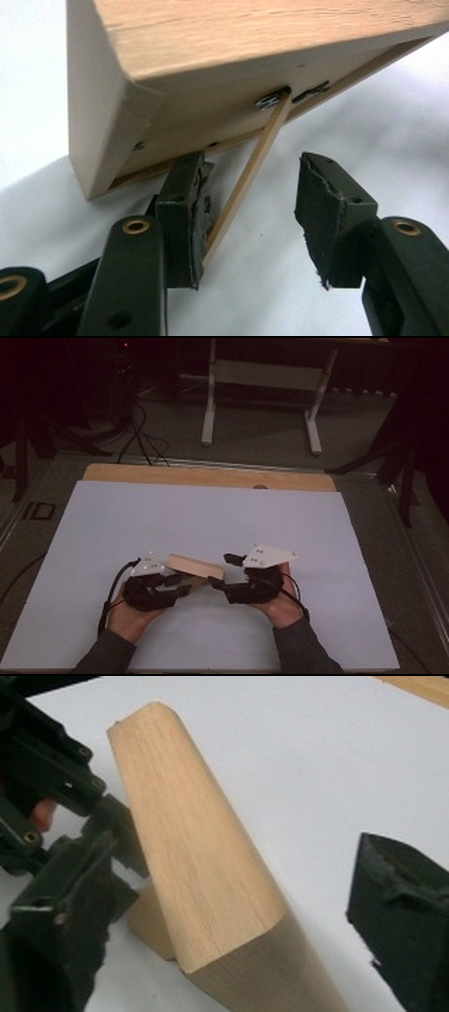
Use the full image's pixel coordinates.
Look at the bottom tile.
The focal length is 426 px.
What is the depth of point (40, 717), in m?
0.208
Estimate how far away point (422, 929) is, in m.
0.070
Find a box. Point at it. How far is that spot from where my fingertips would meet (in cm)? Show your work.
Where the fingertips would meet: at (224, 868), depth ~ 11.2 cm
Box: at (217, 893), depth ~ 11.1 cm
Ahead = object depth - fingertip depth = 11.1 - 11.2 = -0.1 cm
Right of the fingertips ~ -0.2 cm
Down from the fingertips ~ 0.7 cm
Distance = sqrt(ahead**2 + right**2 + down**2) = sqrt((-0.1)**2 + (-0.2)**2 + 0.7**2) = 0.7 cm
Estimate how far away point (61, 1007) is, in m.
0.071
